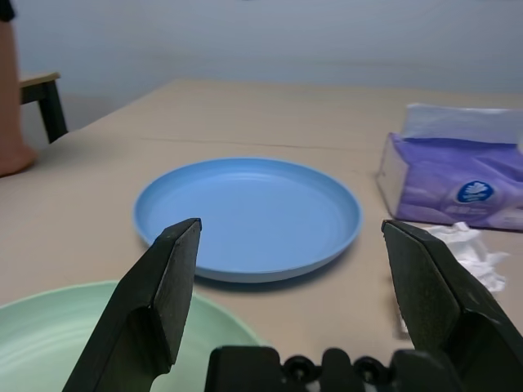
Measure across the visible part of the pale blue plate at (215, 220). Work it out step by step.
Real span ≈ 17.7 cm
Edge pixels: (135, 220), (361, 220)
Span in the image = 361 − 135 = 226 px
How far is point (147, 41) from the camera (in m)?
1.303
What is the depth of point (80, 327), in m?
0.184
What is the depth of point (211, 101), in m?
0.765
